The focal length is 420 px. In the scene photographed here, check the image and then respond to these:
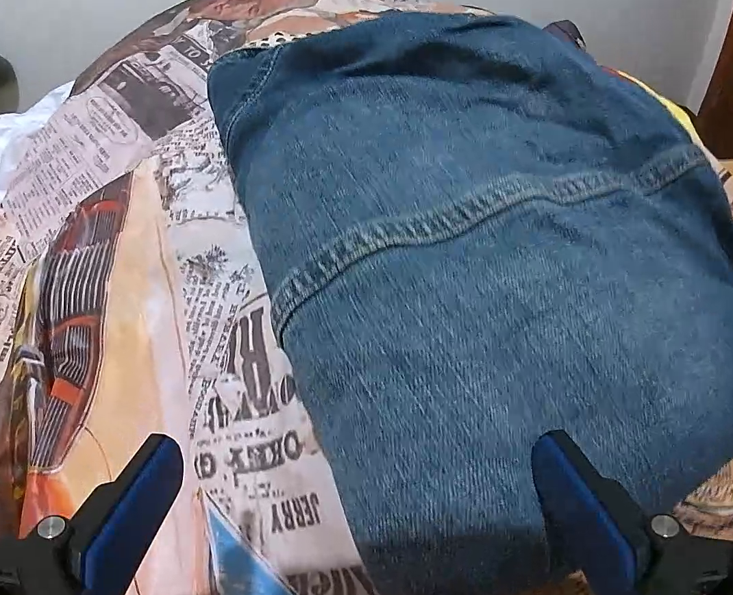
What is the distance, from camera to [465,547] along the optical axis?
0.092m

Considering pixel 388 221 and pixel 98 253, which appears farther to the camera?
pixel 98 253

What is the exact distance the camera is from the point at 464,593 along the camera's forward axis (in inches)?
3.56

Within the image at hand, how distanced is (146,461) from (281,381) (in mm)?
117

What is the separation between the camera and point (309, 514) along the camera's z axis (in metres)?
0.163

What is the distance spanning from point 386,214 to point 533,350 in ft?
0.217

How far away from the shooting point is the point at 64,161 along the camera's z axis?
1.114ft

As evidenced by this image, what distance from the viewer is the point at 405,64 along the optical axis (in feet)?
0.589

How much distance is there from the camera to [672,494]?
9.4 centimetres

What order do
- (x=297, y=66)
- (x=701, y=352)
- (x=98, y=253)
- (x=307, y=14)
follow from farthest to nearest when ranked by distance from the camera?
(x=307, y=14) → (x=98, y=253) → (x=297, y=66) → (x=701, y=352)

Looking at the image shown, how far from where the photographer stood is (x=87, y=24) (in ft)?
3.067

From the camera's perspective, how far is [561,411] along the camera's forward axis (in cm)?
10.5

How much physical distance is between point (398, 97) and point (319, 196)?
65 mm

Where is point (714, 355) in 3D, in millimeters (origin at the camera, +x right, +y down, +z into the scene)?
(123, 18, 110)

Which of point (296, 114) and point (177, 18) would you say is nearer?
point (296, 114)

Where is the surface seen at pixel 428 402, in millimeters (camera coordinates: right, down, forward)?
(17, 29, 112)

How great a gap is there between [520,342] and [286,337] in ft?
0.249

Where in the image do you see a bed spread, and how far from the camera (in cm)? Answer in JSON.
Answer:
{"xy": [95, 302], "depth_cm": 23.8}
